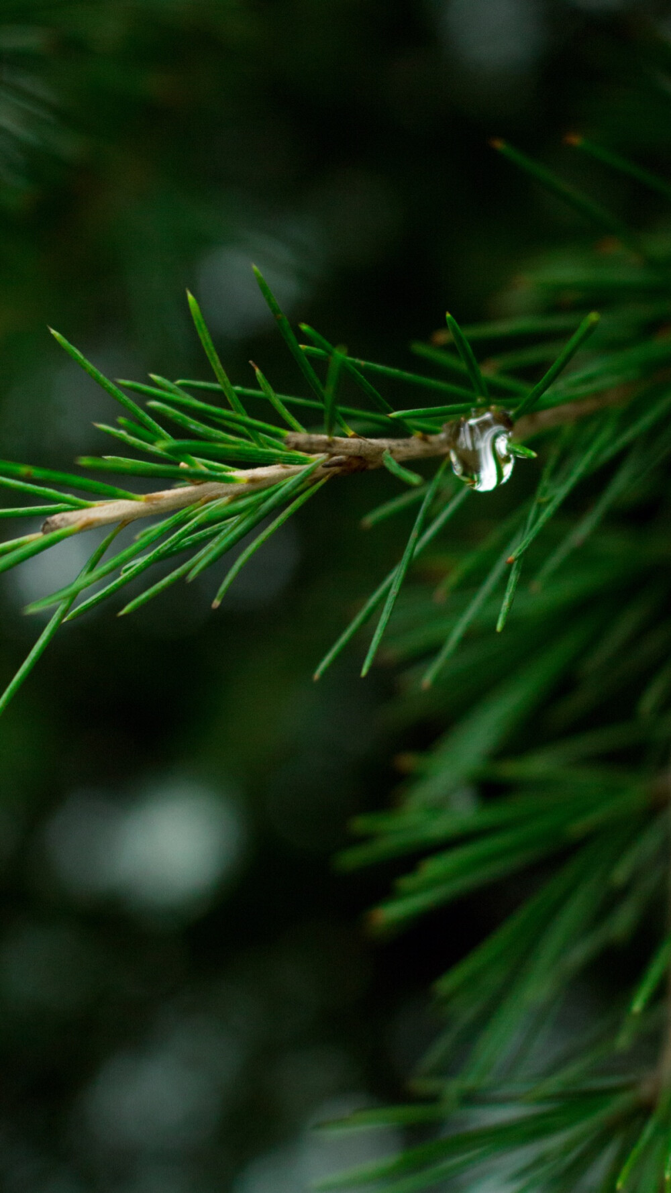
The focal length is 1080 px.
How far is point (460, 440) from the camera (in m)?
0.082
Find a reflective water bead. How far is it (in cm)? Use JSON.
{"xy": [481, 450], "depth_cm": 8.0}
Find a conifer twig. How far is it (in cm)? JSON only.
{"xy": [329, 447], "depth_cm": 7.6}
